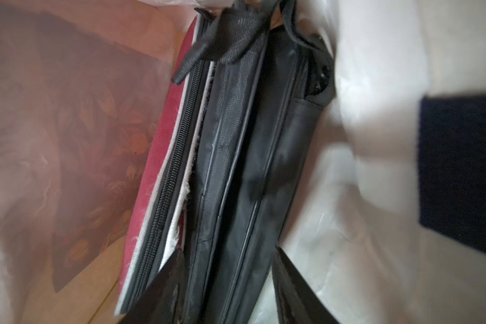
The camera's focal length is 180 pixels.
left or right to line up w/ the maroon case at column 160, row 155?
left
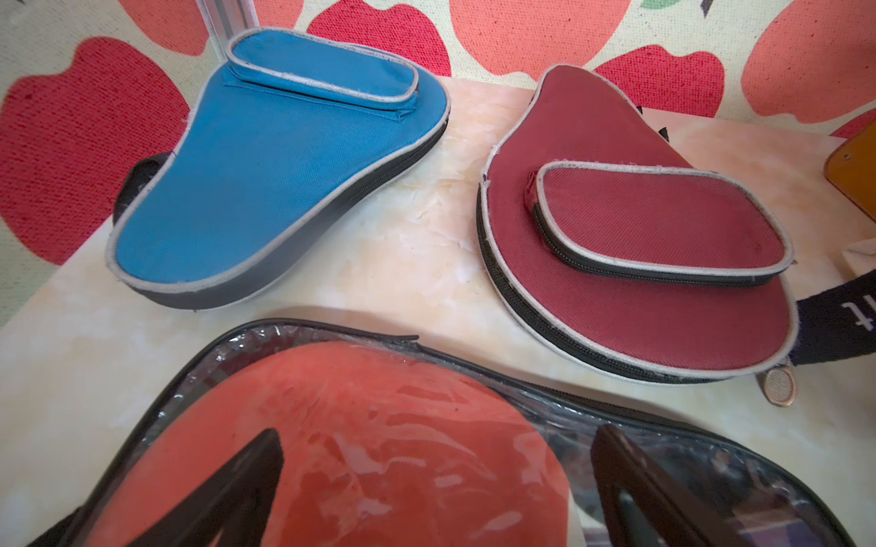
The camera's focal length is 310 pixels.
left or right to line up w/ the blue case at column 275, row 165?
left
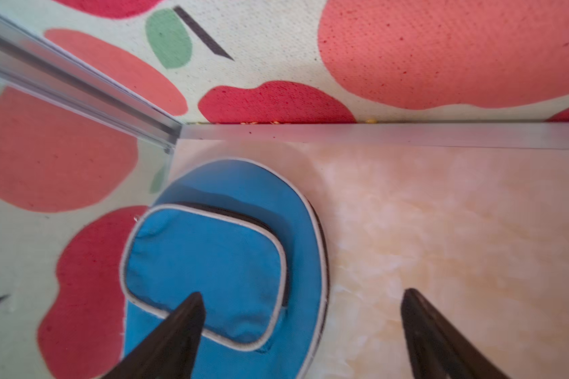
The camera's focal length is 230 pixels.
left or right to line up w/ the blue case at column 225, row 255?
left
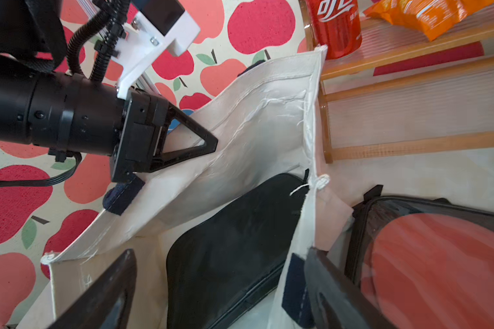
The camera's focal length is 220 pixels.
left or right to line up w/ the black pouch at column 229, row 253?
right
